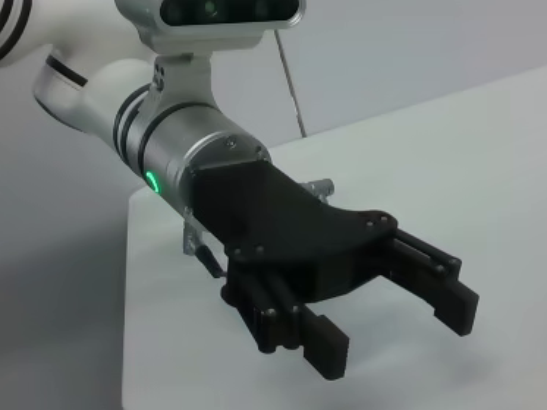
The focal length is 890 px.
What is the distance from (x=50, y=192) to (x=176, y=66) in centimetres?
37.0

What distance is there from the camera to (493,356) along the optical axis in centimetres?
45.1

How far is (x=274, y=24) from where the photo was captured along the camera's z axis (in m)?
0.49

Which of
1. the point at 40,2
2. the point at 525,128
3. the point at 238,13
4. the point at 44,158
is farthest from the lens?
the point at 44,158

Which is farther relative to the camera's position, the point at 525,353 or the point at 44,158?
the point at 44,158

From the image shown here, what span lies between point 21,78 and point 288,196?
1.405 feet

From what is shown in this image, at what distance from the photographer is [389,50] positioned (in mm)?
854

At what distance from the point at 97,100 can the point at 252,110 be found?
0.31 meters

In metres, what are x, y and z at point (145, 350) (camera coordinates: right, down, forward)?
(-0.078, 0.089, 0.550)

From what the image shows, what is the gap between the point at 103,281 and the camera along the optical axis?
2.887 ft

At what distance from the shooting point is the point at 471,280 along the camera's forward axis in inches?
20.77

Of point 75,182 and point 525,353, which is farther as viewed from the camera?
point 75,182

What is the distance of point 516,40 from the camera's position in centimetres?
87.4

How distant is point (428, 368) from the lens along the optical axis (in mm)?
456

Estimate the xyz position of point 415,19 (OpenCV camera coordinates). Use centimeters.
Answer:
(13.7, -17.9, 84.8)

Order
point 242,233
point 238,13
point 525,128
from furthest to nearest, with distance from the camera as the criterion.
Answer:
point 525,128 > point 238,13 > point 242,233

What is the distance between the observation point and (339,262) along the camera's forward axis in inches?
16.16

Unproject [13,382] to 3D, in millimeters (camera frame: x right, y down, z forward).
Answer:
(-257, 177, 905)

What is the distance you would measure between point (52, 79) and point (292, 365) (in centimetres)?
24.8

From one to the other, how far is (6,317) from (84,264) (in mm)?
91

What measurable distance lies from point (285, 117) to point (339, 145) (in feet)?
0.23

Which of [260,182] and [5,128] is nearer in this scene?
[260,182]

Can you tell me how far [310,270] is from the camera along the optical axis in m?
0.40
